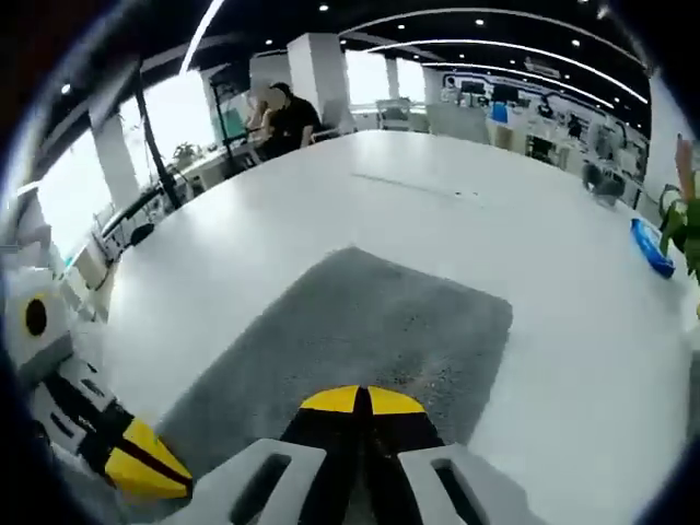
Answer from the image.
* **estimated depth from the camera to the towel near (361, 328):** 6.5 inches
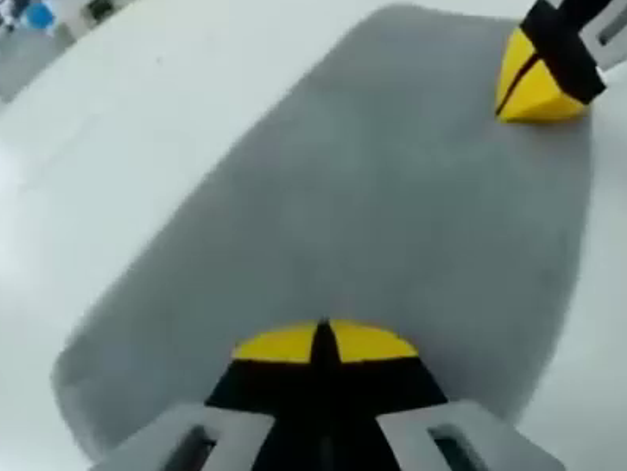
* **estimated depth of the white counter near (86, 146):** 11.0 inches
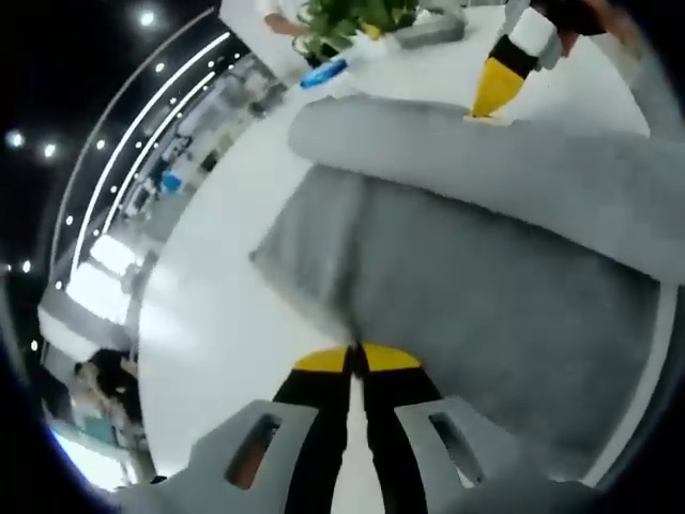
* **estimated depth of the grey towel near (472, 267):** 4.4 inches
